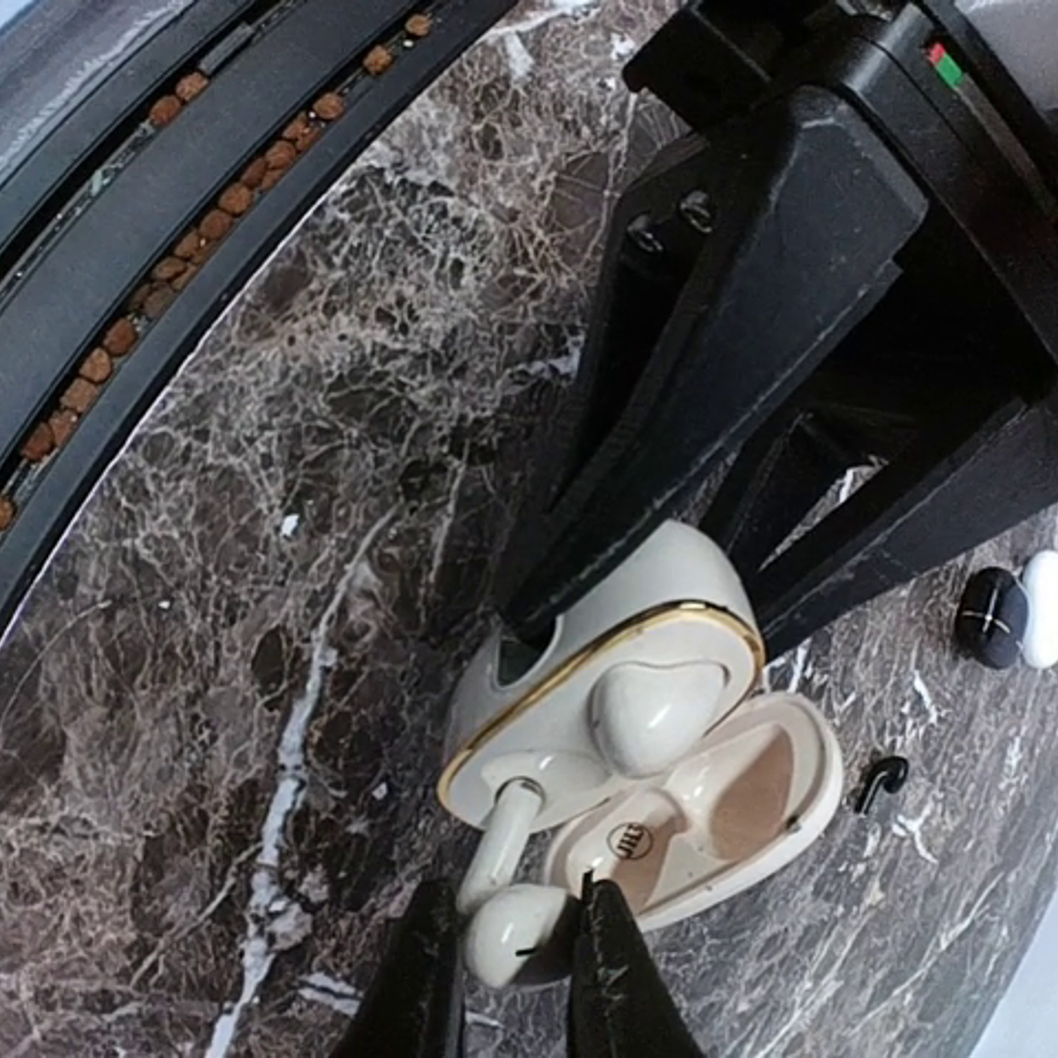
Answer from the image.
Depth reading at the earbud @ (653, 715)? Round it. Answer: 0.09 meters
